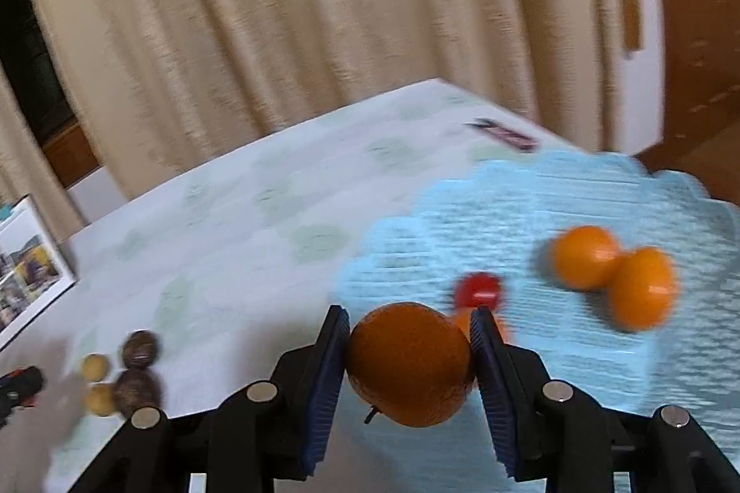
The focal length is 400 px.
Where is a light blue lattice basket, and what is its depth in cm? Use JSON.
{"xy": [709, 361], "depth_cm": 13.6}
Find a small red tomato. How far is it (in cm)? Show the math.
Location: (480, 289)
Opposite edges: (455, 289), (501, 292)
Size in the image = sqrt((501 - 455)**2 + (292 - 289)**2) = 46 px
True size ~ 2.5 cm
Depth = focal length * true size / size in the image = 400 * 2.5 / 46 = 21.7 cm
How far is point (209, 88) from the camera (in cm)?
68.9
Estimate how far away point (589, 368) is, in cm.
17.4
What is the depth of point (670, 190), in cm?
19.1
